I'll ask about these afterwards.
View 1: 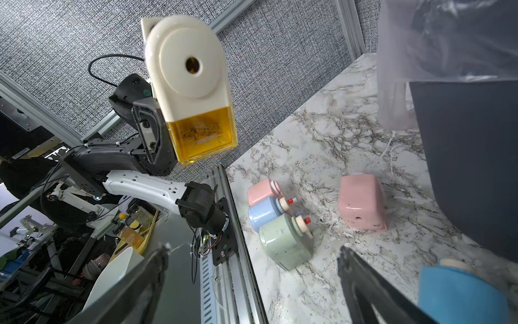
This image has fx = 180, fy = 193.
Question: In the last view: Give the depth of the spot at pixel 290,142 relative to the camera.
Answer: 61.0 cm

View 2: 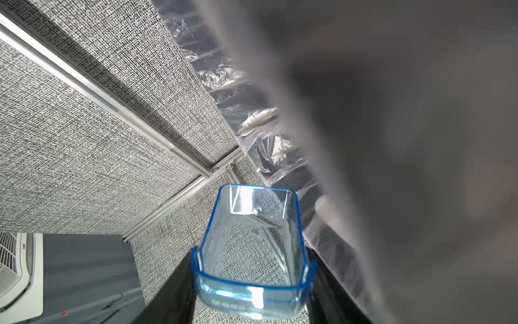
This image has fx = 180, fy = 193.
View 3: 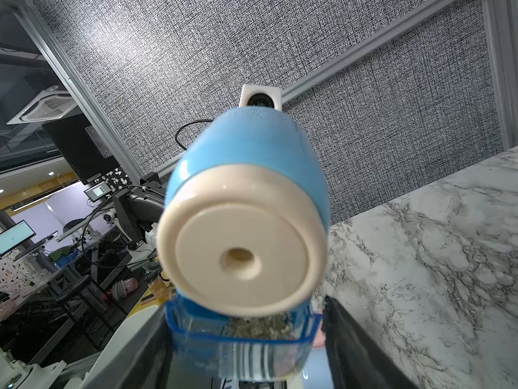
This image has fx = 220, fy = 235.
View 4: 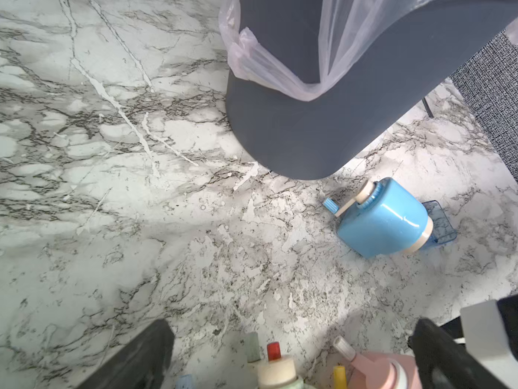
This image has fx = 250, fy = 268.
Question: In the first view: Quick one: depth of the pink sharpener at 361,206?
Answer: 26.4 cm

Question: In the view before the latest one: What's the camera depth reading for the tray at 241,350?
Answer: 8.1 cm

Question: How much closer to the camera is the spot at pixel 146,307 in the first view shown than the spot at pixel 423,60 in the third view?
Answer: 51.0 cm

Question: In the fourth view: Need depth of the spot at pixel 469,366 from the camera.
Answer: 6.4 cm

